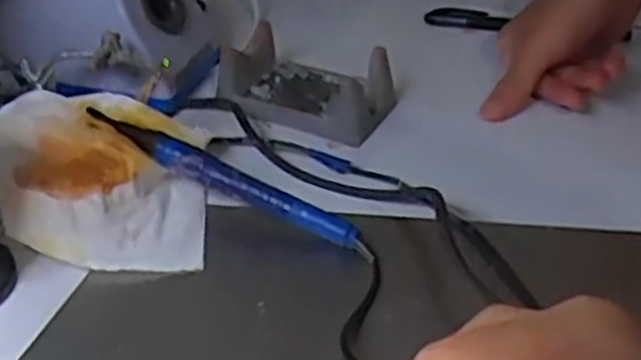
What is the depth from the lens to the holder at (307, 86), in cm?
53.5
